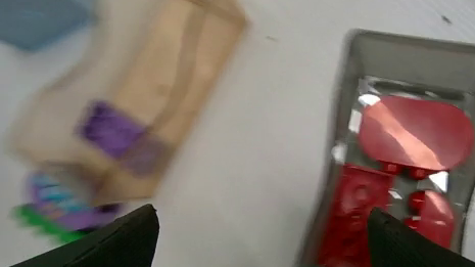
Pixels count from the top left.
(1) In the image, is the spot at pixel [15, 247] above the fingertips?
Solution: No.
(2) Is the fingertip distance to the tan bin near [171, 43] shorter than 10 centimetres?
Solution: No.
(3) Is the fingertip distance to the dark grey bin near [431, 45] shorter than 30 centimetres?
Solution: Yes.
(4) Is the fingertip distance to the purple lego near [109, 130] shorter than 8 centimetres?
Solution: No.
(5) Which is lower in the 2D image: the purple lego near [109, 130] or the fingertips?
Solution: The fingertips.
